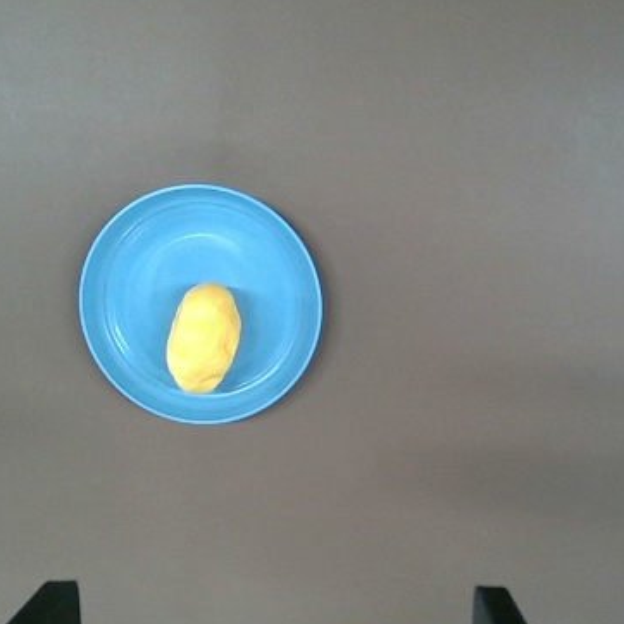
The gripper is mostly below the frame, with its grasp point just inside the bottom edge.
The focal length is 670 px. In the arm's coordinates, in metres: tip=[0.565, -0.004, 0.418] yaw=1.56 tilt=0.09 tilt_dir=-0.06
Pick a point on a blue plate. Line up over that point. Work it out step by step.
Blue plate: at (187, 237)
Spot straight below the gripper: (310, 330)
Gap right in the image ~ -0.101 m
Gap up in the image ~ 0.078 m
Image right, in the arm's axes = (cos(yaw), sin(yaw)) = (cos(1.56), sin(1.56)) = (0.011, 1.000)
Image up, in the arm's axes = (-sin(yaw), cos(yaw)) = (-1.000, 0.011)
Move = gap right * image right + gap up * image up = -0.101 * (0.011, 1.000) + 0.078 * (-1.000, 0.011) = (-0.079, -0.100) m
New position = tip + move = (0.565, -0.004) + (-0.079, -0.100) = (0.486, -0.104) m
Distance to move = sqrt((-0.079)**2 + (-0.100)**2) = 0.127 m
Lined up before the move (within 0.02 m)? 0.127 >= 0.02, so no
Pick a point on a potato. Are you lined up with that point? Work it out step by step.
Potato: at (205, 335)
Spot straight below the gripper: (310, 330)
Gap right in the image ~ -0.081 m
Gap up in the image ~ 0.003 m
Image right, in the arm's axes = (cos(yaw), sin(yaw)) = (cos(1.56), sin(1.56)) = (0.011, 1.000)
Image up, in the arm's axes = (-sin(yaw), cos(yaw)) = (-1.000, 0.011)
Move = gap right * image right + gap up * image up = -0.081 * (0.011, 1.000) + 0.003 * (-1.000, 0.011) = (-0.004, -0.081) m
New position = tip + move = (0.565, -0.004) + (-0.004, -0.081) = (0.561, -0.085) m
Distance to move = sqrt((-0.004)**2 + (-0.081)**2) = 0.081 m
Lined up (within 0.02 m)? 0.081 >= 0.02, so no
